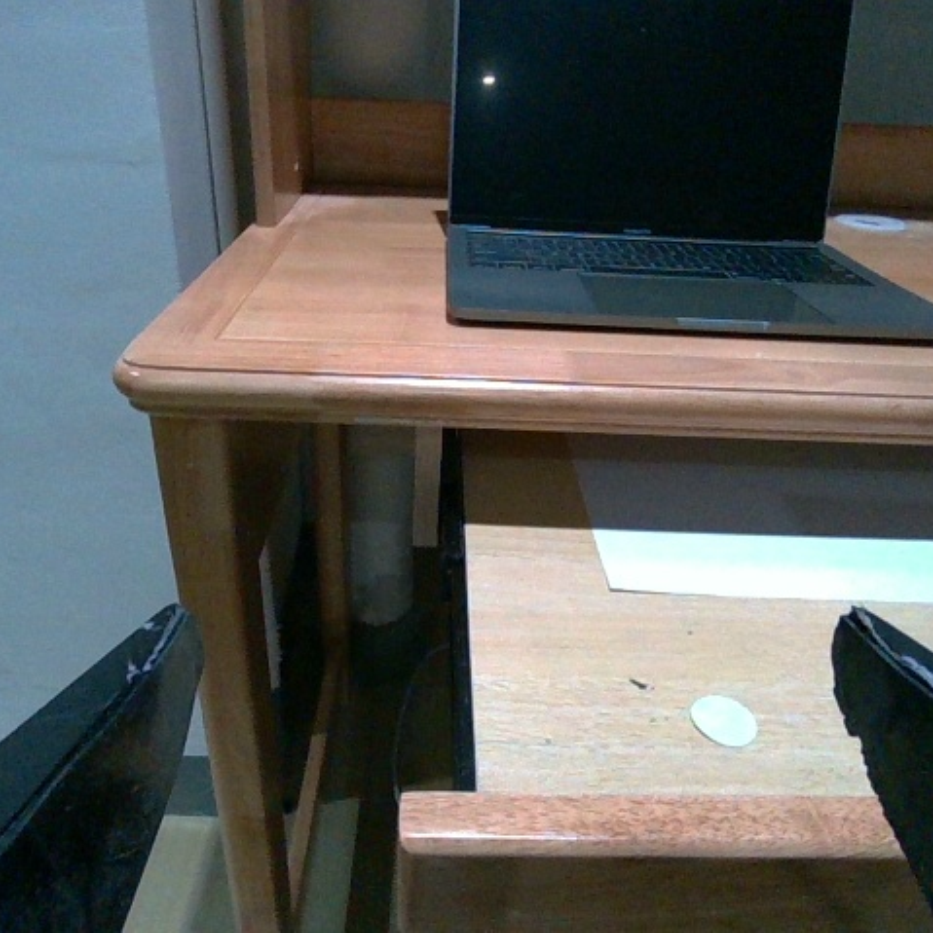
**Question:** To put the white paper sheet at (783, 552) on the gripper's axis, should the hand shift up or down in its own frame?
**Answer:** down

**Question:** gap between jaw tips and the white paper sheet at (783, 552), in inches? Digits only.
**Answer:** 12.8

